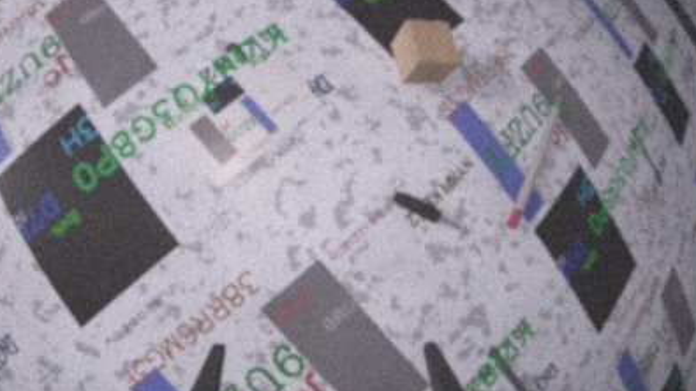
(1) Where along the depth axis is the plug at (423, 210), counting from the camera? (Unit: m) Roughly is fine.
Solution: 0.23 m
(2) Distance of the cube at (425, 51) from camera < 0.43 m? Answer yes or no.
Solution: yes
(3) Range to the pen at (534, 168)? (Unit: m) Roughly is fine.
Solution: 0.27 m
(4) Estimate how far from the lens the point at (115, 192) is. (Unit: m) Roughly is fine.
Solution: 0.20 m
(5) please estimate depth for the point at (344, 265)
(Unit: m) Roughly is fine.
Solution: 0.23 m
